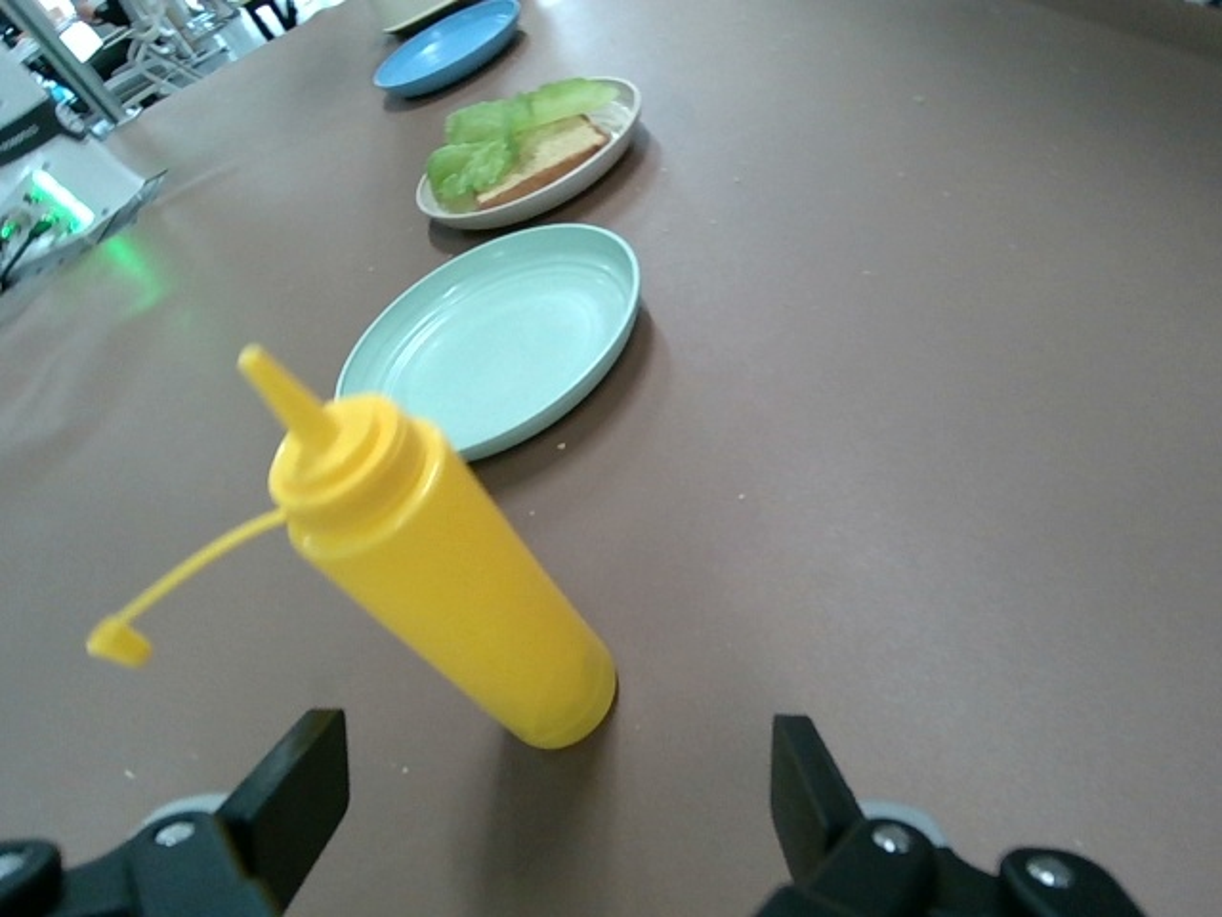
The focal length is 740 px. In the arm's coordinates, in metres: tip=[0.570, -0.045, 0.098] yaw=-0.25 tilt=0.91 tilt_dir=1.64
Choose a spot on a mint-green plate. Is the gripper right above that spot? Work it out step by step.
Mint-green plate: pixel (510, 333)
Going straight down, the gripper lands at: (703, 847)
Offset right in the image ≈ -0.095 m
Offset up in the image ≈ 0.306 m
Image right, in the arm's axes = (cos(yaw), sin(yaw)) = (cos(-0.25), sin(-0.25)) = (0.969, -0.247)
Image up, in the arm's axes = (-sin(yaw), cos(yaw)) = (0.247, 0.969)
Move = offset right × image right + offset up × image up = -0.095 × (0.969, -0.247) + 0.306 × (0.247, 0.969) = (-0.016, 0.320) m
Target = tip + move = (0.570, -0.045) + (-0.016, 0.320) = (0.554, 0.275) m
Distance to move = √((-0.016)² + 0.320²) = 0.320 m
Lined up (within 0.02 m)? 0.320 ≥ 0.02, so no
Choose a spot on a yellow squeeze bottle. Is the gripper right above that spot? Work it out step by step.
Yellow squeeze bottle: pixel (384, 507)
Going straight down, the gripper lands at: (703, 847)
Offset right in the image ≈ -0.034 m
Offset up in the image ≈ 0.050 m
Image right, in the arm's axes = (cos(yaw), sin(yaw)) = (cos(-0.25), sin(-0.25)) = (0.969, -0.247)
Image up, in the arm's axes = (-sin(yaw), cos(yaw)) = (0.247, 0.969)
Move = offset right × image right + offset up × image up = -0.034 × (0.969, -0.247) + 0.050 × (0.247, 0.969) = (-0.021, 0.057) m
Target = tip + move = (0.570, -0.045) + (-0.021, 0.057) = (0.549, 0.012) m
Distance to move = √((-0.021)² + 0.057²) = 0.061 m
Lined up (within 0.02 m)? 0.061 ≥ 0.02, so no
